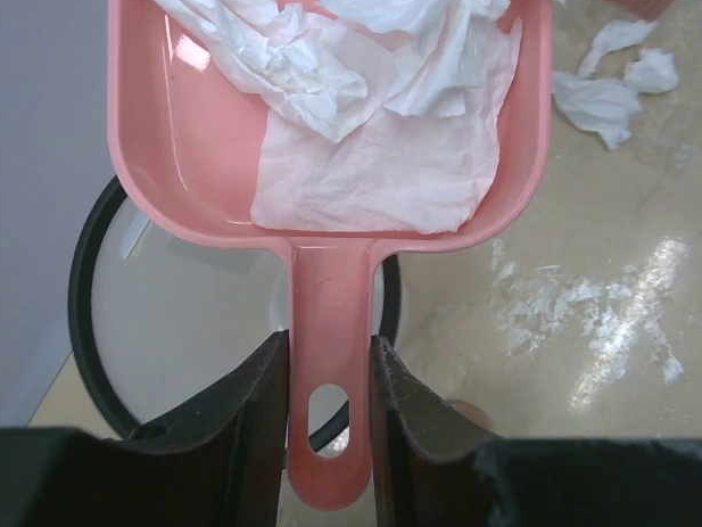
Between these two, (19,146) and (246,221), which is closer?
(246,221)

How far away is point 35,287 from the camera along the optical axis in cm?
49.5

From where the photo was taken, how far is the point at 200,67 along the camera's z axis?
15.4 centimetres

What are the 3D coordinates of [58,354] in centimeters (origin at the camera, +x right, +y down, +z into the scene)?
(-36.8, 11.5, 55.4)

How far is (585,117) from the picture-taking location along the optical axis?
1.415 feet

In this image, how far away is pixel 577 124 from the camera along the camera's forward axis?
0.44 m

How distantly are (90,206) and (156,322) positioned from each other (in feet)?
1.05

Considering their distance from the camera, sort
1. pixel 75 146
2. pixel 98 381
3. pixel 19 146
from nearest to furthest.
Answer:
pixel 98 381, pixel 19 146, pixel 75 146

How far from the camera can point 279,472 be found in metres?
0.11

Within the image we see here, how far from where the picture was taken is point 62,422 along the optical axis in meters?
0.54

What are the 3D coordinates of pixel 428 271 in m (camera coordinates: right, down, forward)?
(0.080, 0.008, 0.461)

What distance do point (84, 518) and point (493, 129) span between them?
15.0 centimetres

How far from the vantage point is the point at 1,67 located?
1.191 ft

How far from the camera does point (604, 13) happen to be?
45.7 centimetres

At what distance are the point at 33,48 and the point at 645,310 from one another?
591 mm

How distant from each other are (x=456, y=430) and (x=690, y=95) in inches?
20.15

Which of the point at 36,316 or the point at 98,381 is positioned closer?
the point at 98,381

